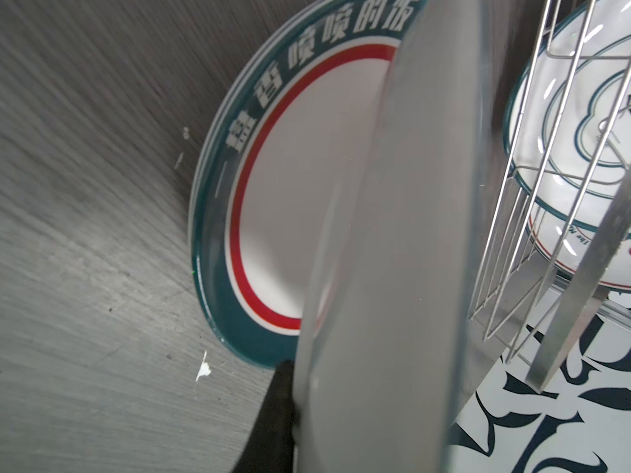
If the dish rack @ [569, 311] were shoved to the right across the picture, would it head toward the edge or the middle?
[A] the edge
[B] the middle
[A]

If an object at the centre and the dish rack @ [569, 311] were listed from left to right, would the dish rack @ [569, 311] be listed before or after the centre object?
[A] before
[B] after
[B]

